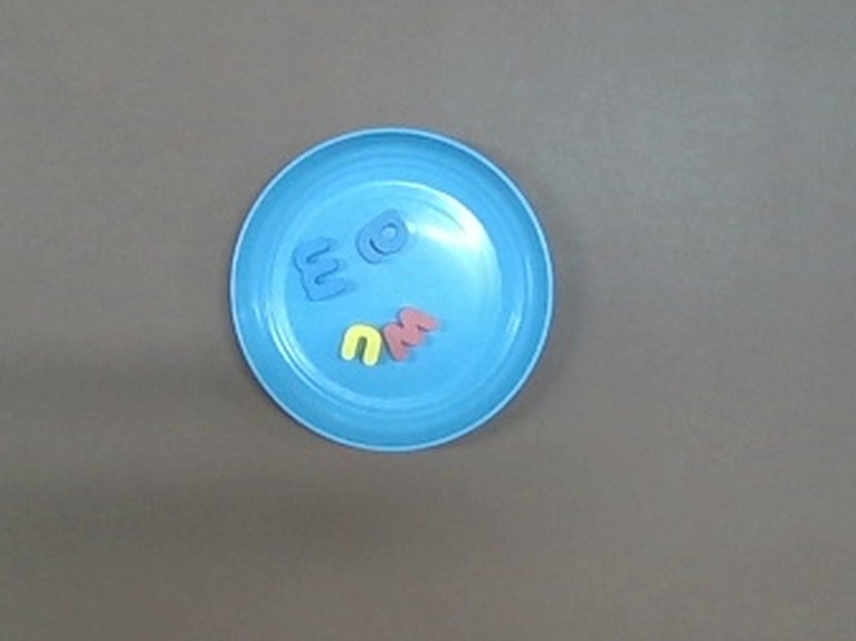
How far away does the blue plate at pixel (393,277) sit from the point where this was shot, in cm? I'd estimate 61.5 centimeters.
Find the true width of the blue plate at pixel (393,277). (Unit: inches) Best guess: 7.7 inches.
